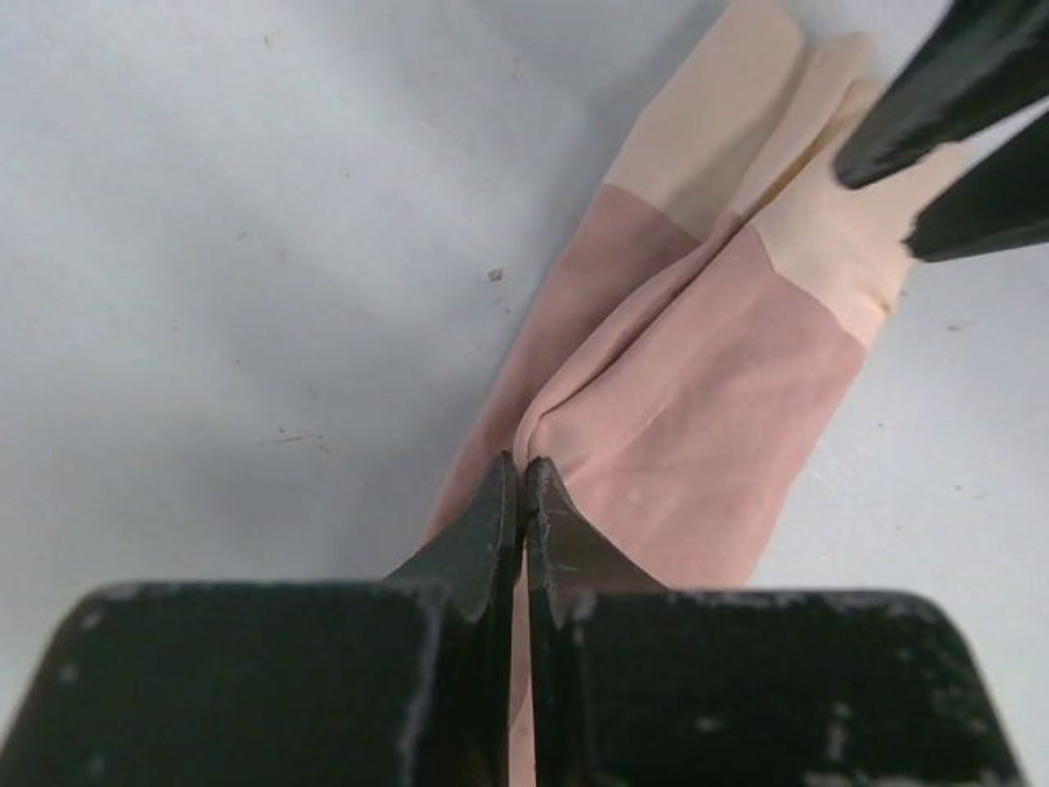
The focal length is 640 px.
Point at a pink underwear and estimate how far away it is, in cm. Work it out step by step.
Location: (705, 412)
Edges: (567, 246), (845, 394)
Size in the image = sqrt((845 - 567)**2 + (394 - 246)**2) = 315 px
True size ~ 8.6 cm
Depth = focal length * true size / size in the image = 640 * 8.6 / 315 = 17.5 cm
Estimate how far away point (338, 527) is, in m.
0.169
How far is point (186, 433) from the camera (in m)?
0.164
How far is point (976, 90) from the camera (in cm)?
9.6
